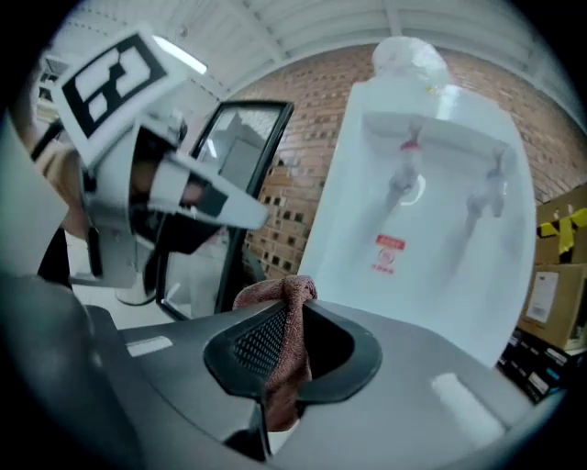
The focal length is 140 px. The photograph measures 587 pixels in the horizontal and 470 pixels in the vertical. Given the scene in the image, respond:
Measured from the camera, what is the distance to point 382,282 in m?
0.145

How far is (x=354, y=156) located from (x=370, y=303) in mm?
185

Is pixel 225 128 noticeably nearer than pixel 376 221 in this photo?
No

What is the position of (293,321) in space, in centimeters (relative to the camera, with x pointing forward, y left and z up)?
(8.8, 0.1, -6.4)

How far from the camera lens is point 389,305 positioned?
0.443 ft

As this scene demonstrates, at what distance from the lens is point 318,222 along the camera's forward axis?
0.548 feet

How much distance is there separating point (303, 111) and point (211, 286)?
114.3cm

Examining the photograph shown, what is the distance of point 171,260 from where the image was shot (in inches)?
21.88

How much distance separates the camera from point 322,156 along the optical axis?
65.8cm

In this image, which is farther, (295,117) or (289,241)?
(295,117)

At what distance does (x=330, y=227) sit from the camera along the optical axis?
16.1cm

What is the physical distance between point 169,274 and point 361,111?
0.932m

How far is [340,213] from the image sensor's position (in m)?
0.162

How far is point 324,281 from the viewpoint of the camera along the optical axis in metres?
0.164

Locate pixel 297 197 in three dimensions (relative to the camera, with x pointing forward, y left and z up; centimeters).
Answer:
(69.5, -0.9, 17.2)

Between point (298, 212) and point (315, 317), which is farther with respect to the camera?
point (298, 212)

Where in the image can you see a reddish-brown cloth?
(286,349)

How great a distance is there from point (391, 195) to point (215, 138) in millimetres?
694
